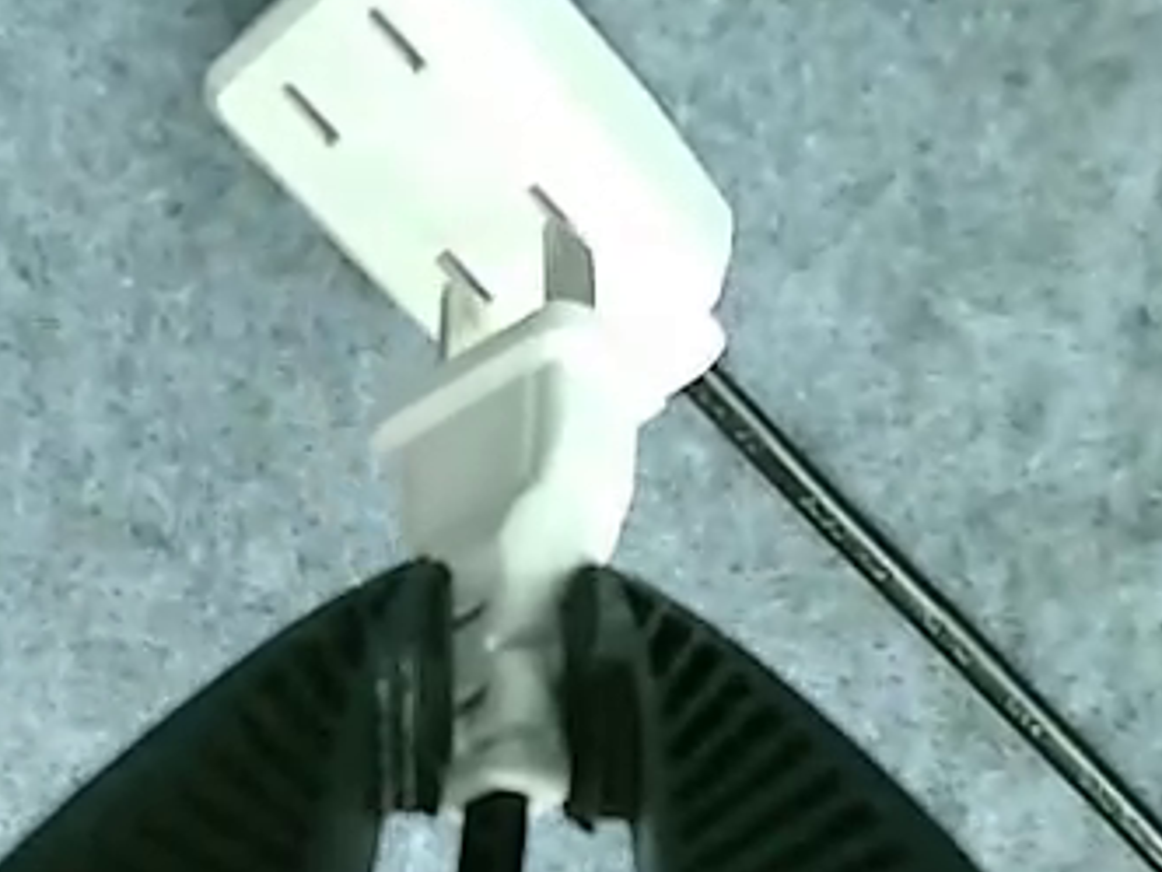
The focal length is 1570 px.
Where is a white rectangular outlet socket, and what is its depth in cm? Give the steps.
Pixel: (428, 89)
Endpoints: (382, 289), (618, 60)
Size in the image = √((618 - 382)² + (289 - 60)²) = 329 px
True size ≈ 3.2 cm
Distance = focal length × true size / size in the image = 1570 × 3.2 / 329 = 15.3 cm
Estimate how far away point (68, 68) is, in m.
0.170
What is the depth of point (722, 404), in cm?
17.5
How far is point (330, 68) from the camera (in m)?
0.144
